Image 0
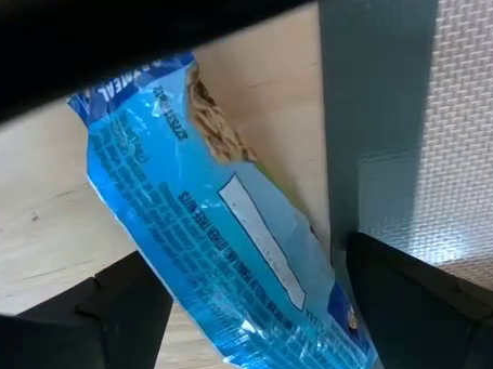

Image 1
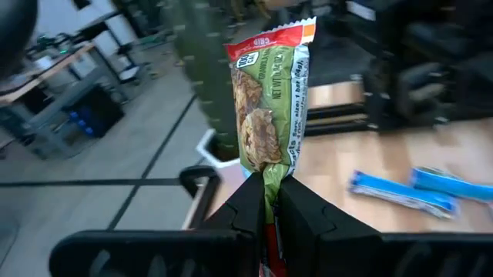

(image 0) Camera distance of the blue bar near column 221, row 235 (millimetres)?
77 millimeters.

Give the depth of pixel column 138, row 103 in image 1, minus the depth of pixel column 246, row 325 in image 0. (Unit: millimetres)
3669 millimeters.

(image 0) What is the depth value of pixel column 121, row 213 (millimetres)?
72 millimeters.

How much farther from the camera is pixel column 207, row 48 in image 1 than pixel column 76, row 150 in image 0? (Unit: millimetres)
199 millimeters.

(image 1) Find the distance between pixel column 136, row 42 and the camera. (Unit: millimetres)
5315 millimeters.

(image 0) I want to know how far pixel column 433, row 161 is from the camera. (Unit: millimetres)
102 millimeters.

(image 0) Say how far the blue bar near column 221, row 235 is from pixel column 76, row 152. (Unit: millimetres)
46 millimeters.

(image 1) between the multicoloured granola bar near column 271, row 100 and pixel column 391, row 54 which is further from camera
Pixel column 391, row 54.

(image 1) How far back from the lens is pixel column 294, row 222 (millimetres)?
74 millimeters.

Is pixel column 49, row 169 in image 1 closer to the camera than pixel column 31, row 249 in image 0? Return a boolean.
False

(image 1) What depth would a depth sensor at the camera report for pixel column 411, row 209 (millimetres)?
359 millimeters.

